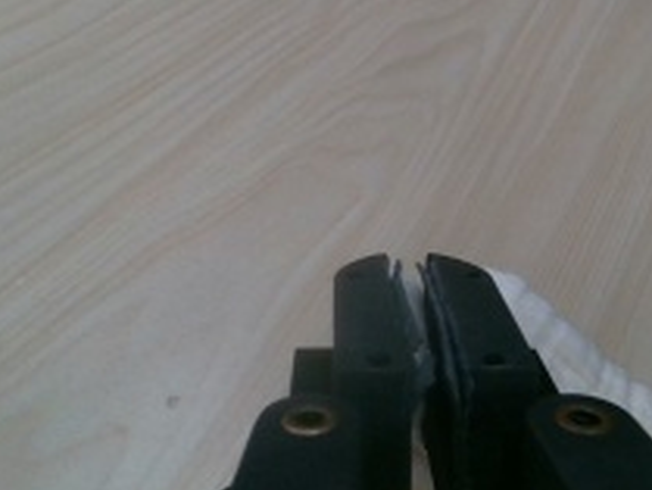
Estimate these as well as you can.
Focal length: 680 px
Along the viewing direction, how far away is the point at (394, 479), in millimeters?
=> 74 mm
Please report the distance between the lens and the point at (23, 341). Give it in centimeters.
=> 18.3 cm
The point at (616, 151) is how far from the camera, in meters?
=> 0.291 m
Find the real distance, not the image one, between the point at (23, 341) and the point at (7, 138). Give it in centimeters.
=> 7.4 cm
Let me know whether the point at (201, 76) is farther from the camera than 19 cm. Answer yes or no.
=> yes
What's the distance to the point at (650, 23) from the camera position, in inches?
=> 14.3 in
